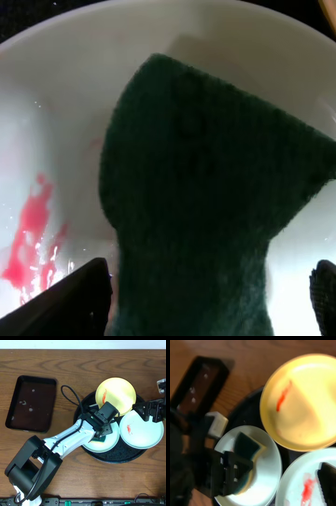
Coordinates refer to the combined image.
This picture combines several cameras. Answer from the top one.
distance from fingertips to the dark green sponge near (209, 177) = 3.3 cm.
